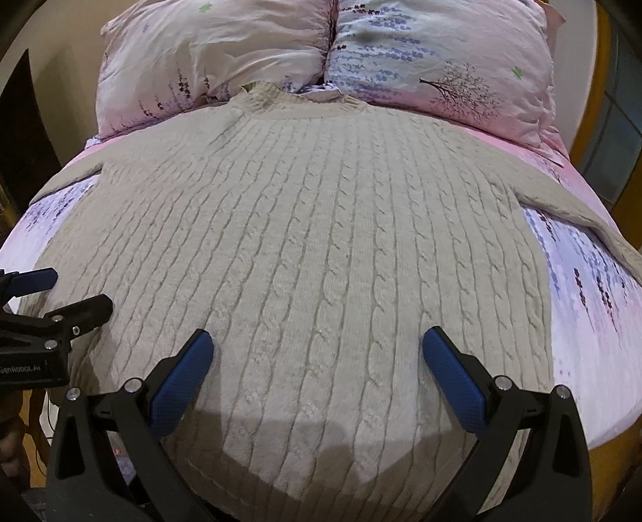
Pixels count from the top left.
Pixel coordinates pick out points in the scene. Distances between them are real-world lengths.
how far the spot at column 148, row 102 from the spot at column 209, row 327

Around 47.4 cm.

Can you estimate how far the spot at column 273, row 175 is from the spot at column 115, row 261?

Around 14.6 cm.

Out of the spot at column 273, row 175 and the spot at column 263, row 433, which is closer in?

The spot at column 263, row 433.

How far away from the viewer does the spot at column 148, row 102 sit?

Around 32.0 cm.

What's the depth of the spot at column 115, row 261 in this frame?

Around 14.1 cm.

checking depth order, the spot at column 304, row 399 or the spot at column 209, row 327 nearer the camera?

The spot at column 304, row 399.

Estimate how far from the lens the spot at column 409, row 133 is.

Around 26.0 cm.

